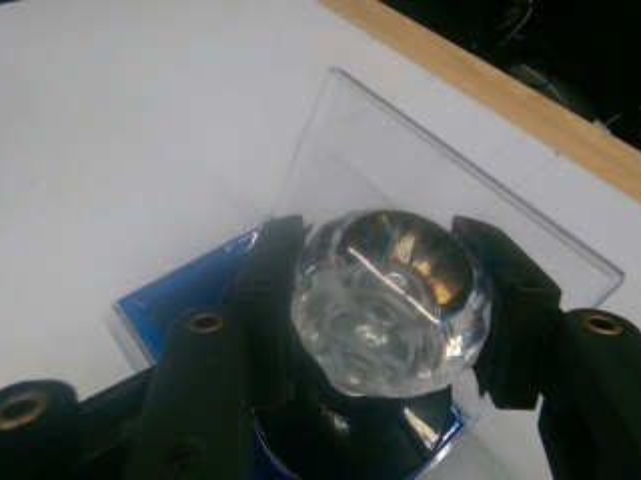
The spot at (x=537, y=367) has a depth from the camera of 0.08 metres.
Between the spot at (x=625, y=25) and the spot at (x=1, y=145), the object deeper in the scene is the spot at (x=625, y=25).
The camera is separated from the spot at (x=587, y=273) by 0.14 metres.
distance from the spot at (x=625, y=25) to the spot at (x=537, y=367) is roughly 1.79 metres
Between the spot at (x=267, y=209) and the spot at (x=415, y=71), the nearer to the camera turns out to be the spot at (x=267, y=209).
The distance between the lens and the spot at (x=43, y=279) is 0.21 metres.
